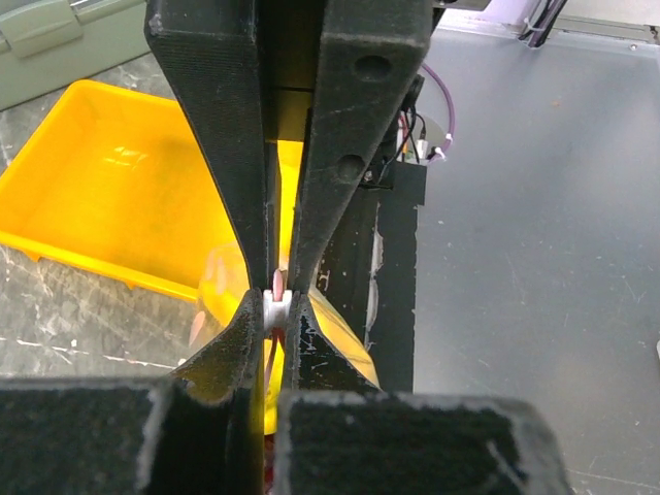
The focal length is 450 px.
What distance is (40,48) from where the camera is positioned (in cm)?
56.2

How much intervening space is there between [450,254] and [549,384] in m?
0.180

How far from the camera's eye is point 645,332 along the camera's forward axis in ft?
1.771

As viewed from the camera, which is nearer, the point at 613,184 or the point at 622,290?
the point at 622,290

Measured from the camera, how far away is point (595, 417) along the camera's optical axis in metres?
0.488

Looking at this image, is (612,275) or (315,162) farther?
(612,275)

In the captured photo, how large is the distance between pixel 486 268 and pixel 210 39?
0.525m

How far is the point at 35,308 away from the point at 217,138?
0.495m

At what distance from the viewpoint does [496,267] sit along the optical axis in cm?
56.2

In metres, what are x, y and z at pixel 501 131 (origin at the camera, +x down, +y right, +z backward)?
(-0.171, 0.251, -0.671)

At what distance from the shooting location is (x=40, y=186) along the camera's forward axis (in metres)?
0.537

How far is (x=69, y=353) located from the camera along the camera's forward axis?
1.527 feet

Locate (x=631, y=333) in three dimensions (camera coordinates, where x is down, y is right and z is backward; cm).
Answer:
(10.1, 35.1, -53.7)

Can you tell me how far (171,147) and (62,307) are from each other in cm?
25.2

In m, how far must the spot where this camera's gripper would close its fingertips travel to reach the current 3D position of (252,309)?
0.027

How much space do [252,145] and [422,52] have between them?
4.5 centimetres

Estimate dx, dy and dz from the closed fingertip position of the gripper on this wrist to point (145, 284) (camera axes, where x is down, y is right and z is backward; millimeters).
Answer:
(19, -174, -298)

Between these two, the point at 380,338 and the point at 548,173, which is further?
the point at 548,173

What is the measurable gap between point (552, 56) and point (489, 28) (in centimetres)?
11.4

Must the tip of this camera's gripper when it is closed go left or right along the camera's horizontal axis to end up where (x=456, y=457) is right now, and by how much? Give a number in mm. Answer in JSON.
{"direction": "right", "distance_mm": 25}

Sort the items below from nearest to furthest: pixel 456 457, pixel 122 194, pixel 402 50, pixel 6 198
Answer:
pixel 456 457, pixel 402 50, pixel 6 198, pixel 122 194

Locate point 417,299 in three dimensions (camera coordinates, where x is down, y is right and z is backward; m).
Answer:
(0.061, 0.101, -0.531)

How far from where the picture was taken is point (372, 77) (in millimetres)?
94

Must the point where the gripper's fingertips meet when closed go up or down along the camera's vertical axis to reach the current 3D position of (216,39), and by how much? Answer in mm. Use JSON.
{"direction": "up", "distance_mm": 59}

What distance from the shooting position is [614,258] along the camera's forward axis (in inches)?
22.99

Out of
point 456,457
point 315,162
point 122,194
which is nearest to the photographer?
point 456,457

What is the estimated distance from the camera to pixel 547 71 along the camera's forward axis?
744mm
